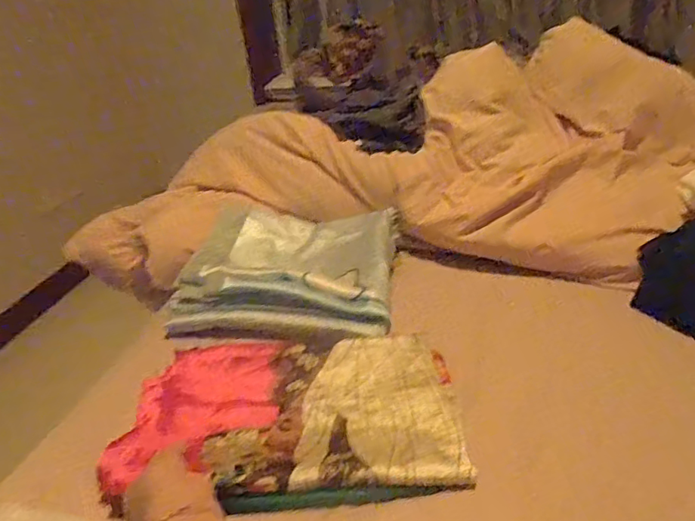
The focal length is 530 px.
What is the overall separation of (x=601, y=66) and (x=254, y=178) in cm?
65.7

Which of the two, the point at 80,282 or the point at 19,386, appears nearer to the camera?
the point at 19,386

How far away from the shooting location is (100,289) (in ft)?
2.914

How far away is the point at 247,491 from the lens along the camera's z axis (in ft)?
1.598

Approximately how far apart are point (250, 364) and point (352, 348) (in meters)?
0.124

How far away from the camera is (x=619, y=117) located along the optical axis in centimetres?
94.2

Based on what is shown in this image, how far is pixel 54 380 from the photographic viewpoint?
790 mm

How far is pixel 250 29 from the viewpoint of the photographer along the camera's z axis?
98.8cm

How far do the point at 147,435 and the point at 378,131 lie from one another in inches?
23.84

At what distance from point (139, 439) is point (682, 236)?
732mm

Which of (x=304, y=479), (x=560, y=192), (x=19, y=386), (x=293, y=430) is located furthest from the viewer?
(x=560, y=192)

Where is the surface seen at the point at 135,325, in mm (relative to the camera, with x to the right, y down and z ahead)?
(-357, 110, 896)

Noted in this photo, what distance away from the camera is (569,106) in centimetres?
100.3

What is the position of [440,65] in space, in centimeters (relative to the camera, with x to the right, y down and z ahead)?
(16.3, -34.1, 92.8)

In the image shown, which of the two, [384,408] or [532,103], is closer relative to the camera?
[384,408]

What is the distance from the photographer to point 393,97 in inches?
36.18

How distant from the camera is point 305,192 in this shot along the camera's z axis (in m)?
0.941

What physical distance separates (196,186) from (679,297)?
78.6cm

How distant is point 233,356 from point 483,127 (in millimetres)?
547

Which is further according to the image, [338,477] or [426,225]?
[426,225]

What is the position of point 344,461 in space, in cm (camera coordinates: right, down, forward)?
(-0.3, 19.1, 50.5)

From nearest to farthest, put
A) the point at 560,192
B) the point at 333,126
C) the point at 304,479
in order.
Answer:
the point at 304,479, the point at 560,192, the point at 333,126

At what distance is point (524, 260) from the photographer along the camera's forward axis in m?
0.835
